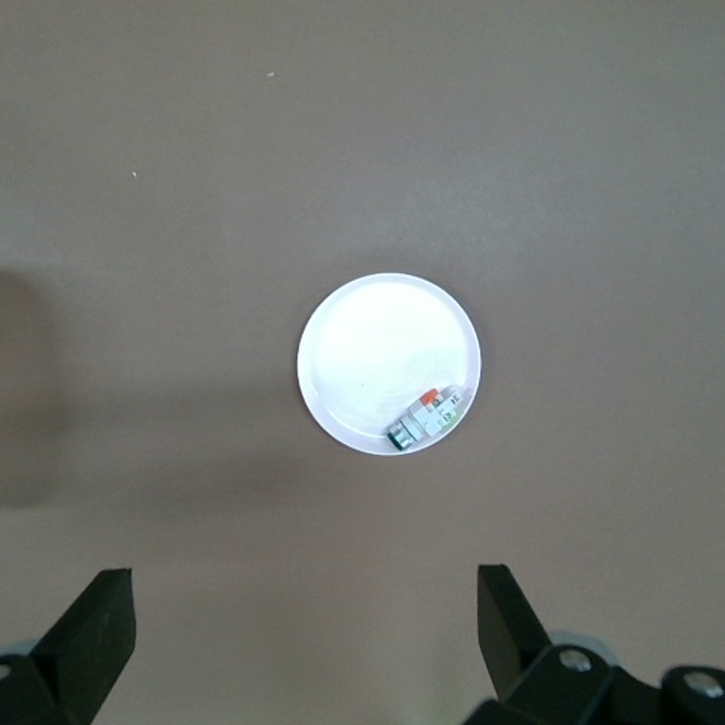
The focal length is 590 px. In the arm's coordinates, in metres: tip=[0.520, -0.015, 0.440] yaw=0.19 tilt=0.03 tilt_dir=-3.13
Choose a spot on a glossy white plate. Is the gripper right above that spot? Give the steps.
Glossy white plate: at (363, 363)
Going straight down, the gripper lands at: (342, 375)
Offset right in the picture ≈ 0.022 m
Offset up in the picture ≈ 0.012 m
Picture right, in the arm's axes = (cos(yaw), sin(yaw)) = (cos(0.19), sin(0.19)) = (0.982, 0.189)
Picture up, in the arm's axes = (-sin(yaw), cos(yaw)) = (-0.189, 0.982)
Move = offset right × picture right + offset up × picture up = 0.022 × (0.982, 0.189) + 0.012 × (-0.189, 0.982) = (0.019, 0.016) m
Target = tip + move = (0.520, -0.015) + (0.019, 0.016) = (0.539, 0.001) m
Length of the move = √(0.019² + 0.016²) = 0.025 m
Lined up (within 0.02 m)? 0.025 ≥ 0.02, so no
